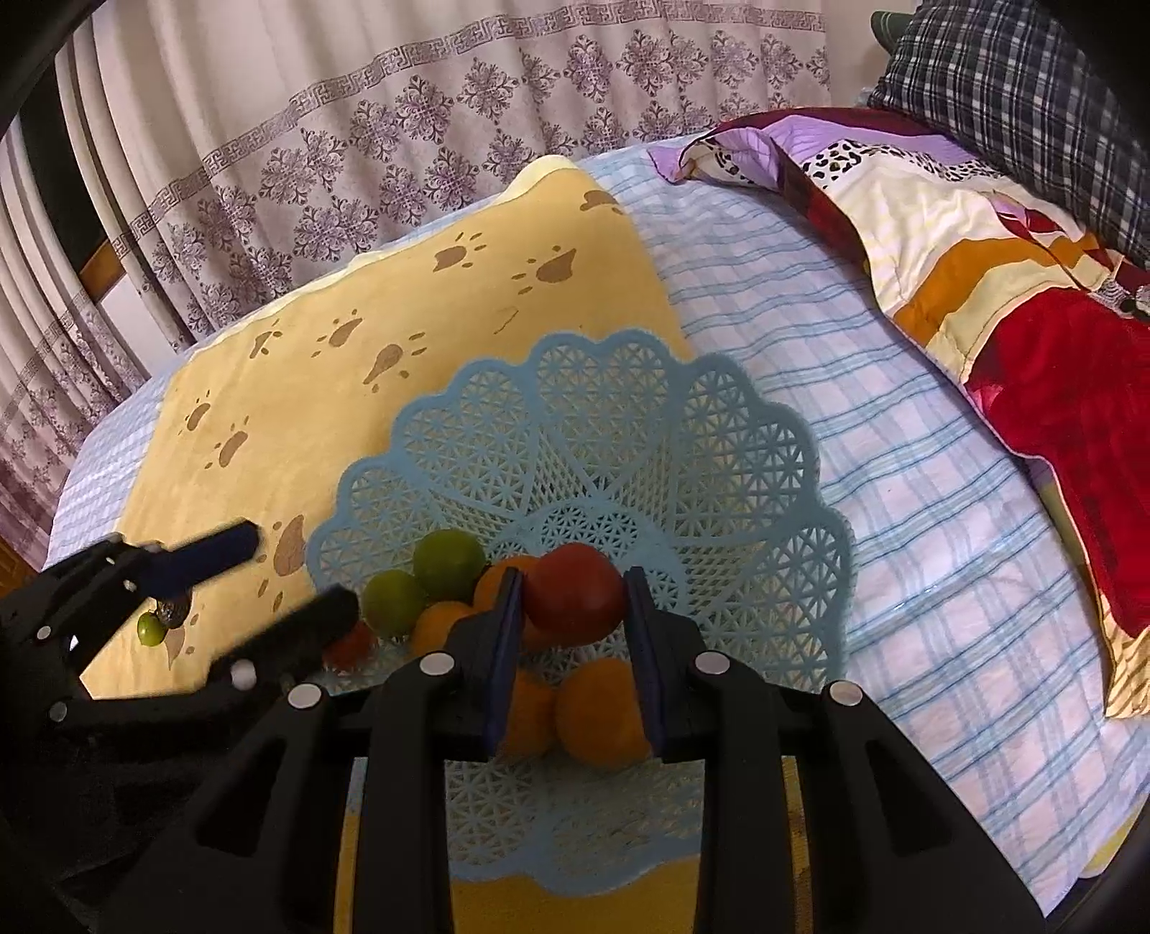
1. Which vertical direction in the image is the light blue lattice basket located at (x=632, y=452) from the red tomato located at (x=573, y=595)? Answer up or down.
Up.
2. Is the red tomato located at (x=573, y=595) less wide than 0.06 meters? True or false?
True.
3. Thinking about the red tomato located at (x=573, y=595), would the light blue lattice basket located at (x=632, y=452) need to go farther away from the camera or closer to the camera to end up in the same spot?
Closer.
